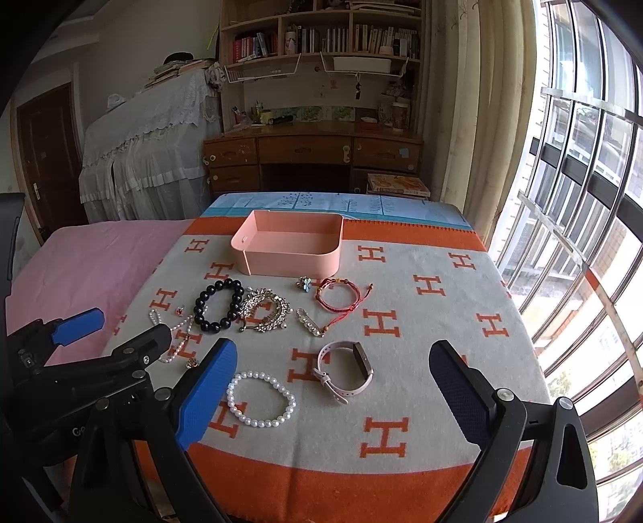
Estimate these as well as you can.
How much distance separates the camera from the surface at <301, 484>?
It's about 17.2 centimeters away.
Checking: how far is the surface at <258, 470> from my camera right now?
Its depth is about 18.1 centimeters.
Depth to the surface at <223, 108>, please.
Estimated at 120.5 centimeters.
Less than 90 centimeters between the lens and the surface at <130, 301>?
yes
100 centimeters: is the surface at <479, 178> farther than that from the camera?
no
